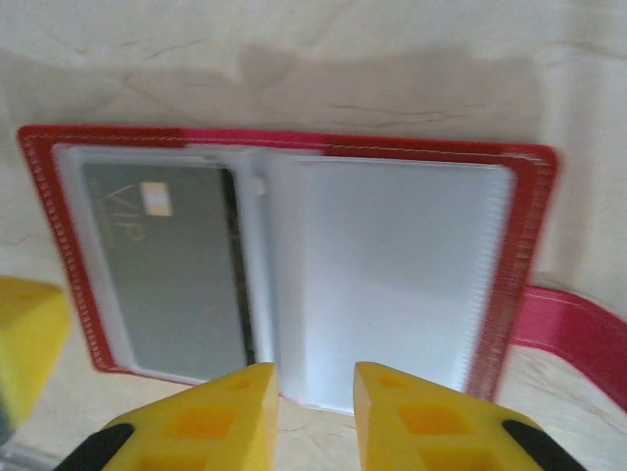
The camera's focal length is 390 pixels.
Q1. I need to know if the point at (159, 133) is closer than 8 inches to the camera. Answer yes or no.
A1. yes

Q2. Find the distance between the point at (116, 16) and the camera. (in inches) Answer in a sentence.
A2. Relative to the camera, the point at (116, 16) sits at a depth of 4.2 inches.

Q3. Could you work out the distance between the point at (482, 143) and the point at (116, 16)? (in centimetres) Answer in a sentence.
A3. In the real scene, the point at (482, 143) and the point at (116, 16) are separated by 10.6 centimetres, point to point.

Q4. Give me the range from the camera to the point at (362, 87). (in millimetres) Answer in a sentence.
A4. The point at (362, 87) sits 99 millimetres from the camera.

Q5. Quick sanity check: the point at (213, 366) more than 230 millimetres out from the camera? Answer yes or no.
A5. no

